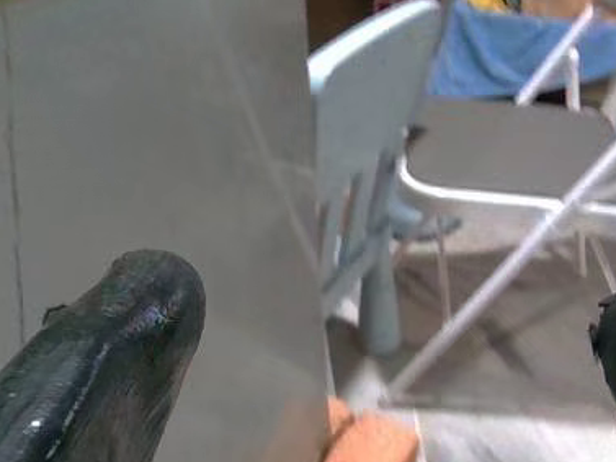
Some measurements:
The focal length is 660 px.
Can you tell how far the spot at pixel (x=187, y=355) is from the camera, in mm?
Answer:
97 mm
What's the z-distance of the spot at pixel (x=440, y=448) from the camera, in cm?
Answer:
97.8 cm
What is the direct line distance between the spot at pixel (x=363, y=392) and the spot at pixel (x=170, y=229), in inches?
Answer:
29.1 in
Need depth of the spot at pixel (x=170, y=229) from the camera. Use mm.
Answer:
405 mm
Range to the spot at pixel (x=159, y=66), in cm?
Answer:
36.9 cm
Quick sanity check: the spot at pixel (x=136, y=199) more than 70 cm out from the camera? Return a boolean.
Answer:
false
